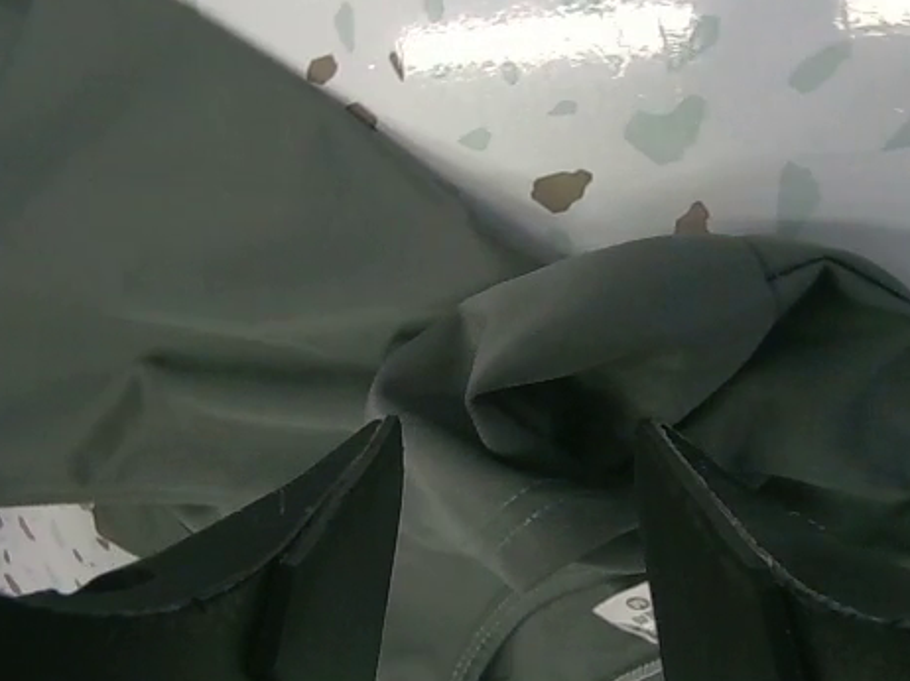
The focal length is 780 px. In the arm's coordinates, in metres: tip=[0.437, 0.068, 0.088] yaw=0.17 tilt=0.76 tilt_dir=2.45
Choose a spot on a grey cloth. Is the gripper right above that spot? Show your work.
Grey cloth: pixel (164, 274)
Where the gripper would land: (594, 380)
Offset right in the image ≈ -0.202 m
Offset up in the image ≈ -0.008 m (measured parallel to the ground, though from here the point appears above the landing spot)
Image right, in the arm's axes = (cos(yaw), sin(yaw)) = (cos(0.17), sin(0.17)) = (0.986, 0.169)
Image up, in the arm's axes = (-sin(yaw), cos(yaw)) = (-0.169, 0.986)
Move = offset right · image right + offset up · image up = -0.202 · (0.986, 0.169) + (-0.008) · (-0.169, 0.986) = (-0.198, -0.042) m
Target = tip + move = (0.437, 0.068) + (-0.198, -0.042) = (0.239, 0.026) m
Length of the move = √((-0.198)² + (-0.042)²) = 0.202 m
Lined up (within 0.02 m)? 0.202 ≥ 0.02, so no
